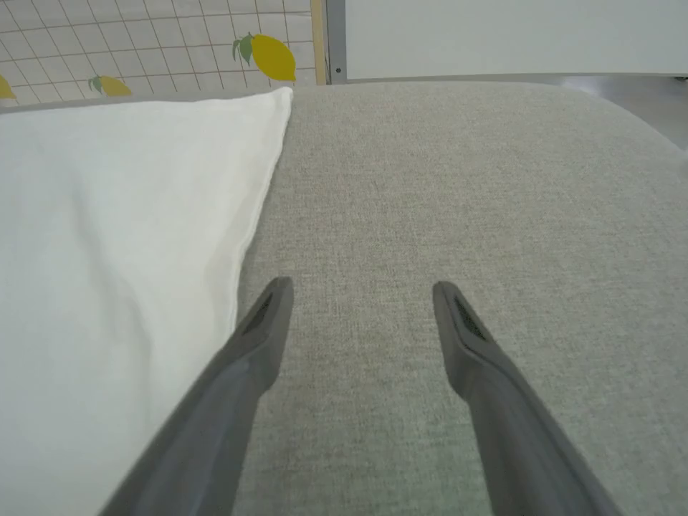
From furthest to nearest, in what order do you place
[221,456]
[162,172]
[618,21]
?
1. [618,21]
2. [162,172]
3. [221,456]

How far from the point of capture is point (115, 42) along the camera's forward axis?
0.660m

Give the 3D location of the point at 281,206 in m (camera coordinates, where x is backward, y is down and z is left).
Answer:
(-0.171, -0.025, 0.030)

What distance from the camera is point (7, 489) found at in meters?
0.095

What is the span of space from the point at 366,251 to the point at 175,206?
95 millimetres

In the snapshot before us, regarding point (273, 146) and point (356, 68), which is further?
point (356, 68)

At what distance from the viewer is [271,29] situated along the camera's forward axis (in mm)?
662

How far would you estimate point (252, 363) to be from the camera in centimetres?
7.8

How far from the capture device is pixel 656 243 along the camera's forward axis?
0.165 m

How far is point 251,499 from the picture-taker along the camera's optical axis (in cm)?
9.5

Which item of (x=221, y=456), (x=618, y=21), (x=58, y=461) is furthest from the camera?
(x=618, y=21)

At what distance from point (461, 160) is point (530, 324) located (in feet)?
0.350

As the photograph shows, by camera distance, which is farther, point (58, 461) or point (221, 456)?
point (58, 461)

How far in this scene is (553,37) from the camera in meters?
0.850

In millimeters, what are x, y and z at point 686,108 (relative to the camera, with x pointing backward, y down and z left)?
(-960, -431, -988)

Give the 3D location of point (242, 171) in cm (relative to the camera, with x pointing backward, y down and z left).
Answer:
(-18.9, -4.6, 5.4)

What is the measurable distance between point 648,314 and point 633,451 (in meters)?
0.059

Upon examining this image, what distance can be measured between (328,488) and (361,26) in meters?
0.933

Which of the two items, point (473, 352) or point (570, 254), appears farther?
point (570, 254)

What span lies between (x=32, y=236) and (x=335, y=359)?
5.92 inches

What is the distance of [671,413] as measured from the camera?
0.367 feet

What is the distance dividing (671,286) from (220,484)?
187 millimetres

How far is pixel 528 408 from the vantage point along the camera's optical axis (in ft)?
0.215
